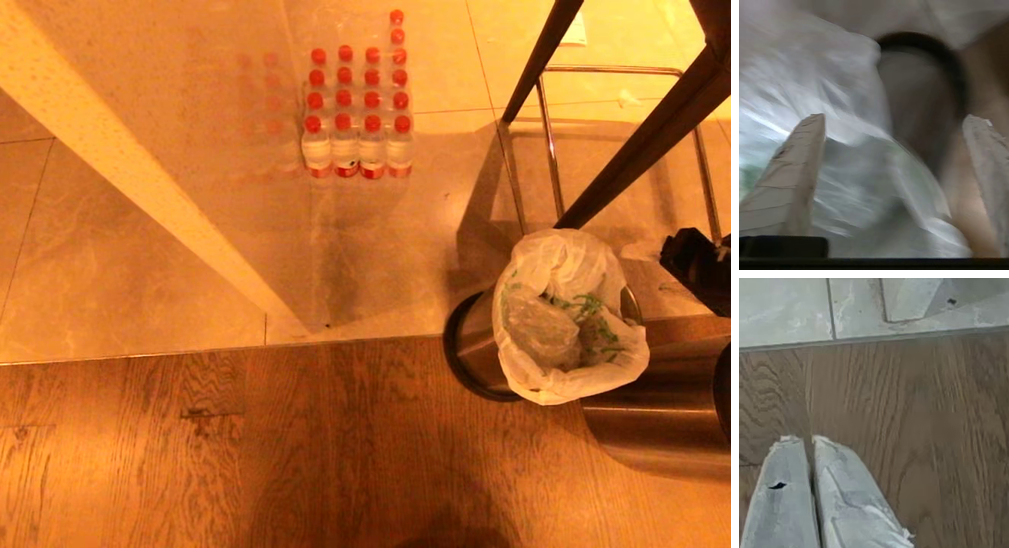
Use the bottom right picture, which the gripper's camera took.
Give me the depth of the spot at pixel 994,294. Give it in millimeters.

747 millimeters

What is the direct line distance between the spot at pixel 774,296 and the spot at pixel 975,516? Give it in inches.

13.2 inches

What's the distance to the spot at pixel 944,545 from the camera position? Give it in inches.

25.6 inches

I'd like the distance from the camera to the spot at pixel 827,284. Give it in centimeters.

72.4 centimeters

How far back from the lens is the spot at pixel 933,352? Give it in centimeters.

71.6 centimeters

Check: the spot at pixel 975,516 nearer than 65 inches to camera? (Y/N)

Y

